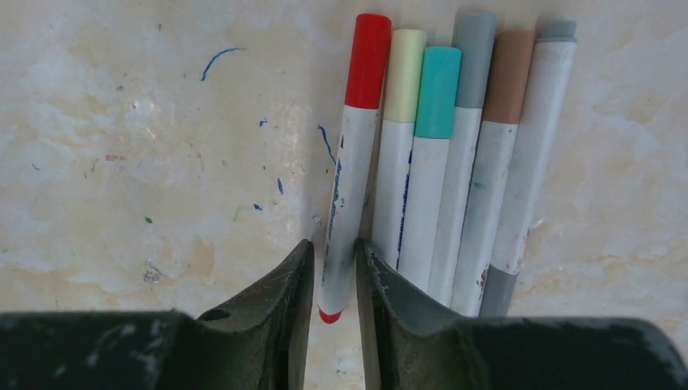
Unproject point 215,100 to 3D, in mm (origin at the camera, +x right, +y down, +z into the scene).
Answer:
(-49, -37, 134)

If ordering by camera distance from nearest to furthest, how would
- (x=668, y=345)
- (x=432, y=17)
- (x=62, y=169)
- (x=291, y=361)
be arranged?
1. (x=668, y=345)
2. (x=291, y=361)
3. (x=432, y=17)
4. (x=62, y=169)

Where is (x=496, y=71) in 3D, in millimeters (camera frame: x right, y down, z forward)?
(52, -43, 119)

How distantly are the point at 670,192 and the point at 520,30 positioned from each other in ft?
0.303

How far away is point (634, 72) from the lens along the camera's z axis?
0.125 m

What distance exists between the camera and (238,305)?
8.0 centimetres

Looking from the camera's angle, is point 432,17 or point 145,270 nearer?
point 432,17

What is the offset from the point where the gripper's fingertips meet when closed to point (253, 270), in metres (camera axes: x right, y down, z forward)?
(-0.037, 0.012, 0.009)

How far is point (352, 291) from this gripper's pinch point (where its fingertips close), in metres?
0.025

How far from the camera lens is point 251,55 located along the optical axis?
0.421 feet

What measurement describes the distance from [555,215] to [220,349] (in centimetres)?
14.2

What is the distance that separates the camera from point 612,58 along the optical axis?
123 millimetres

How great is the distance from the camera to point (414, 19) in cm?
12.2

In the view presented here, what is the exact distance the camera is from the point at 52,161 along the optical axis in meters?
0.145

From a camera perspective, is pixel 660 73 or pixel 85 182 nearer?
pixel 660 73

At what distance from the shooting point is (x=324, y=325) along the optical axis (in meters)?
0.166

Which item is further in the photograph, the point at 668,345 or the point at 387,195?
the point at 387,195

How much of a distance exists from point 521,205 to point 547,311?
63mm

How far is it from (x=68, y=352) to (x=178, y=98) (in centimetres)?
12.1

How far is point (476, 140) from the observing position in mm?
125

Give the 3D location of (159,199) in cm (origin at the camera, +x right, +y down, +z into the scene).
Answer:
(-7.9, 0.1, 14.8)

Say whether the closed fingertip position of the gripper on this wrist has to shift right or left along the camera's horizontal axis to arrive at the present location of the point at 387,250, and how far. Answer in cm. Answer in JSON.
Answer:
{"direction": "right", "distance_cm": 2.1}

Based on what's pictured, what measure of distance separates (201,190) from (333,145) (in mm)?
59

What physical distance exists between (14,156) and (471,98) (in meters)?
0.184

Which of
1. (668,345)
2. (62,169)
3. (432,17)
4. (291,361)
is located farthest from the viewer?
(62,169)

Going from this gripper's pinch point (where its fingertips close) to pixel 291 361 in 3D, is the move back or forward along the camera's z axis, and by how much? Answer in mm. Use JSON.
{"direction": "back", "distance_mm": 54}

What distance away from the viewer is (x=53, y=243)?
157 mm
